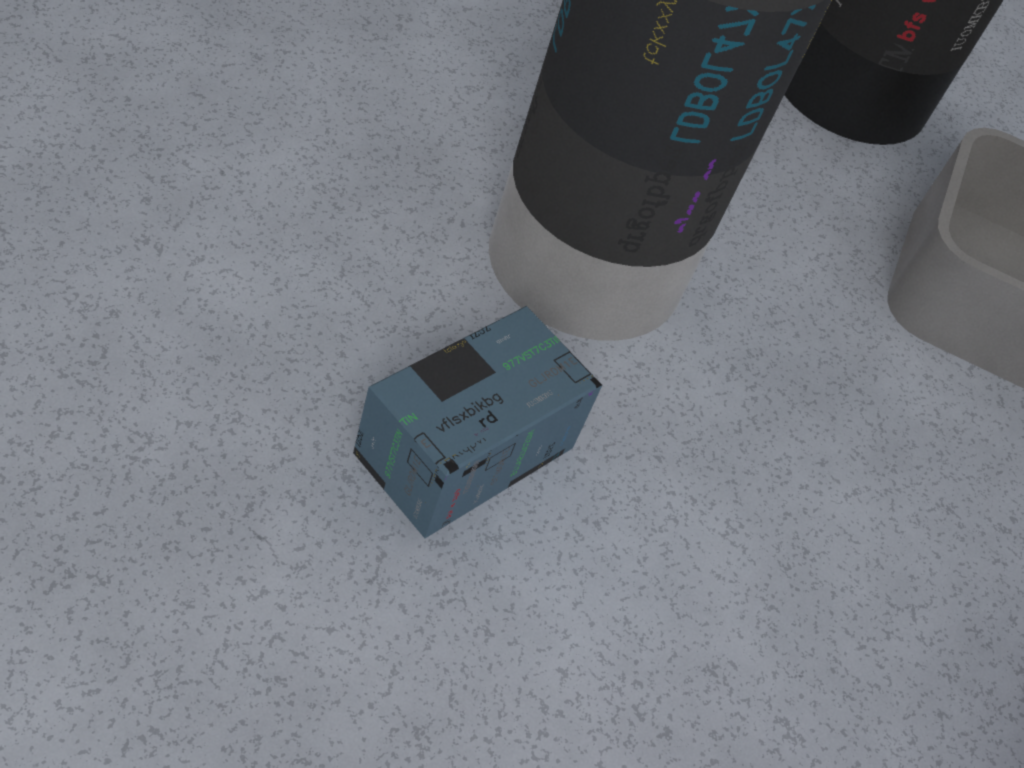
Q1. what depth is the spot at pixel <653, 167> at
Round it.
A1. About 0.40 metres.

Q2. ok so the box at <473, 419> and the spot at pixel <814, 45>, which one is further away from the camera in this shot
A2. The spot at pixel <814, 45>.

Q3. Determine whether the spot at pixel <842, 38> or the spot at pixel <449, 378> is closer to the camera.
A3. The spot at pixel <449, 378>.

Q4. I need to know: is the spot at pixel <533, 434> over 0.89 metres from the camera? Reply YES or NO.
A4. NO.

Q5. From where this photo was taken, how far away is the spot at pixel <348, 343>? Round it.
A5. About 0.44 metres.

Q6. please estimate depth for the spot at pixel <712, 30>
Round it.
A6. About 0.36 metres.

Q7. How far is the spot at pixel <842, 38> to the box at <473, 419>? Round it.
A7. About 0.27 metres.

